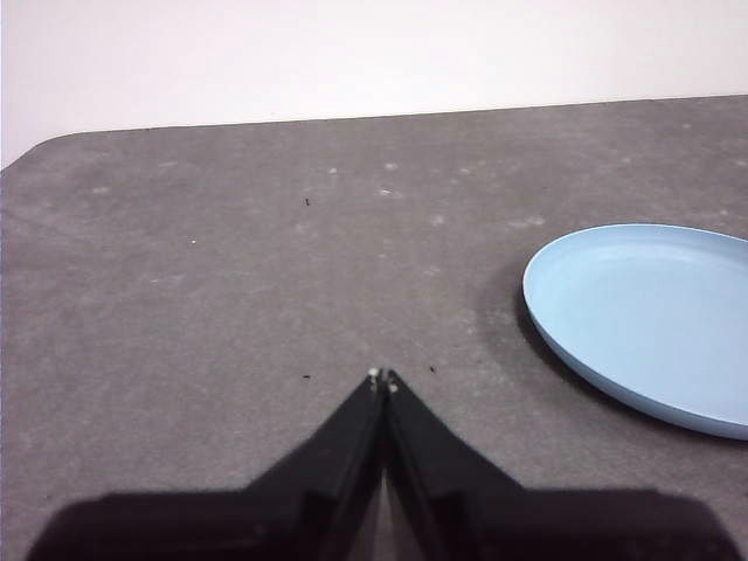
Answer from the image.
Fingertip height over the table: 11.5 cm
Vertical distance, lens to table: 21.0 cm
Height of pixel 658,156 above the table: 0.0 cm
